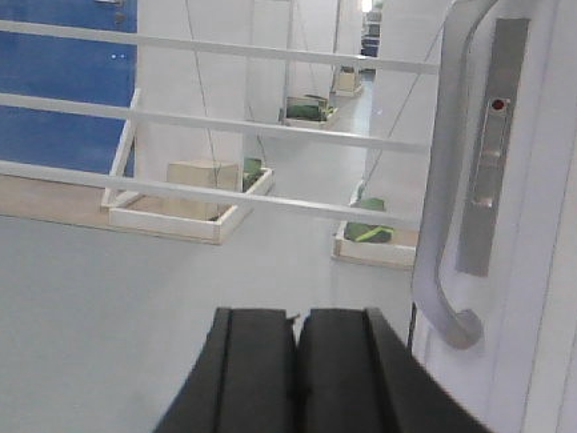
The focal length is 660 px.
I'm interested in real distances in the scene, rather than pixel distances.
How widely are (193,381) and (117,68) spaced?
560 mm

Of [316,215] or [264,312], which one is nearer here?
[264,312]

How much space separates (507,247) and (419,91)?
0.151 metres

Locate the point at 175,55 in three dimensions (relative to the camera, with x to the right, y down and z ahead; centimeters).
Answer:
(-10.2, -14.6, 59.2)

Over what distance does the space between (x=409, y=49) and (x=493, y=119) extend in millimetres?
97

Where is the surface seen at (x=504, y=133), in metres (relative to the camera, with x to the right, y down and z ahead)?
(0.171, -0.066, 0.521)

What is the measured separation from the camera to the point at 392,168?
0.576 metres

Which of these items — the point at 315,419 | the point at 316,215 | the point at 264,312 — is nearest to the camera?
the point at 315,419

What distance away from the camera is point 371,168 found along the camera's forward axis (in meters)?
0.584

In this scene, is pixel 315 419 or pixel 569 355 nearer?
pixel 315 419

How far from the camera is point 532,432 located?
0.576m

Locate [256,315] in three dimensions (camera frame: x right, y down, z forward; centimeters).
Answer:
(-0.5, 1.7, 11.4)

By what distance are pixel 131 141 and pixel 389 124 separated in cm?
24.2

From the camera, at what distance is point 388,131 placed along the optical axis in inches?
22.77

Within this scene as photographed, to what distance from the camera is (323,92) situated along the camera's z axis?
56.9 cm

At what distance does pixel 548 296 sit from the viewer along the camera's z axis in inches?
21.30

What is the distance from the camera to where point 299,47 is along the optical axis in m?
0.564

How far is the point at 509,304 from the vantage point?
1.793 feet

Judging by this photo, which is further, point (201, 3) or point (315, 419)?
point (201, 3)

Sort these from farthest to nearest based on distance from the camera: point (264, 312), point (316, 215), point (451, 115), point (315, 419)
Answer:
point (316, 215), point (451, 115), point (264, 312), point (315, 419)

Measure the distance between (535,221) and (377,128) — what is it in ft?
0.504

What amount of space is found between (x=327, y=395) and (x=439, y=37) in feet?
1.657

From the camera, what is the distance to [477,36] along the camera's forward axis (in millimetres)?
517
